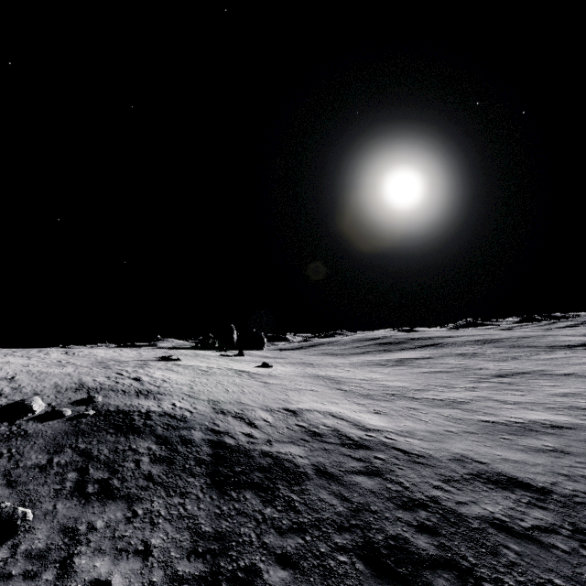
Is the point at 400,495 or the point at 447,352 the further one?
the point at 447,352

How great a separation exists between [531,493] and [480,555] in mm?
4129

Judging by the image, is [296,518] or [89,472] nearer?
[296,518]

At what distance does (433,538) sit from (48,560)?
32.6 ft

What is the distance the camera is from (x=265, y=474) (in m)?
11.2

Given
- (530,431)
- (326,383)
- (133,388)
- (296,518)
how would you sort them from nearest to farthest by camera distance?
(296,518) → (530,431) → (133,388) → (326,383)

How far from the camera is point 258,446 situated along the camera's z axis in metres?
13.2

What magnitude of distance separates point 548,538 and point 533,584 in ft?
6.24

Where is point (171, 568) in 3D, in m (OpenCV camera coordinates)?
(-2.97, 6.73, 7.17)

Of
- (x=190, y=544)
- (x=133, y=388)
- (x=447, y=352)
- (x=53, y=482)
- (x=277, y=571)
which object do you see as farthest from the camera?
(x=447, y=352)

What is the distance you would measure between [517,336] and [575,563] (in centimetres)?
7700

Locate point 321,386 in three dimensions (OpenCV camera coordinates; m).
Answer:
(2.60, 8.45, 26.39)

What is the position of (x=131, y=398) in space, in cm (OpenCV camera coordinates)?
(-961, 629, 1742)

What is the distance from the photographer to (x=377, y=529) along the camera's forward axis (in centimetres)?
854

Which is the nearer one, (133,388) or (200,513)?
(200,513)

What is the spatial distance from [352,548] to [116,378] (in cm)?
1946

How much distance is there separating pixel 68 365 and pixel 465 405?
3148 centimetres

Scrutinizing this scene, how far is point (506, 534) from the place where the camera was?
8234 millimetres

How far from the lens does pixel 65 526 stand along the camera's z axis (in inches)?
321

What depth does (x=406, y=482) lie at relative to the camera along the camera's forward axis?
35.2 ft

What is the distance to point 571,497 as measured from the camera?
9.73m

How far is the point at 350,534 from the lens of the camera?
8398mm

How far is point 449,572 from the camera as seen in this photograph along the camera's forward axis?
23.4ft
